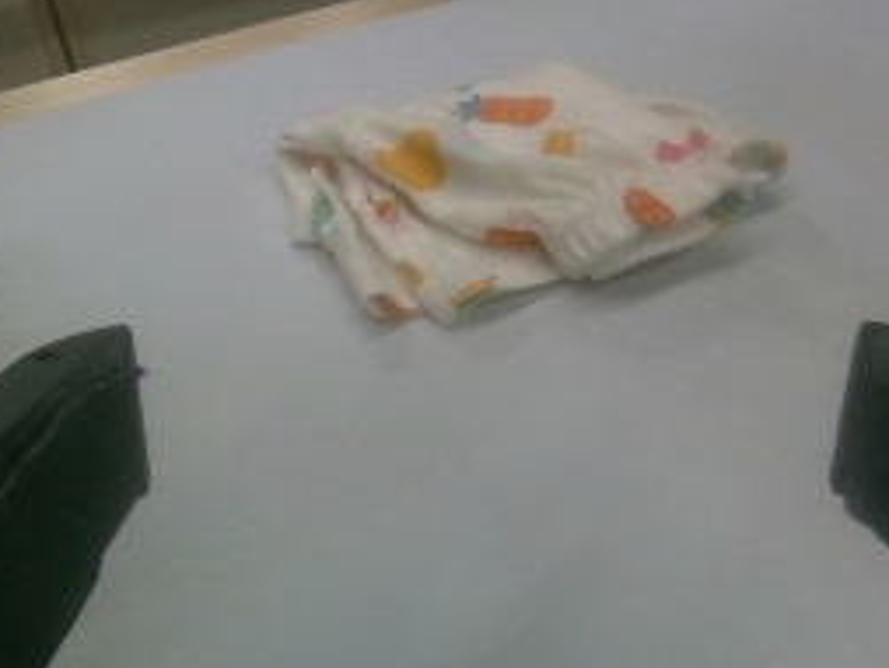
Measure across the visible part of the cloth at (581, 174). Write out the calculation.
Real size ≈ 17.2 cm
Opposite edges: (296, 234), (755, 139)
Size in the image = √((755 - 296)² + (234 - 139)²) = 469 px
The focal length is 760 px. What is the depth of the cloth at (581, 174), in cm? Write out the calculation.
Distance from the camera = focal length × real size / size in the image = 760 × 17.2 / 469 = 27.9 cm
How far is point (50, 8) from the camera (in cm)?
131.9
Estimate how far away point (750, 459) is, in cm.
19.6
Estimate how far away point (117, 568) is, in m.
0.179
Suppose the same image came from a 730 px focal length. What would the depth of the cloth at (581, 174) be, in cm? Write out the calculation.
Distance from the camera = focal length × real size / size in the image = 730 × 17.2 / 469 = 26.8 cm
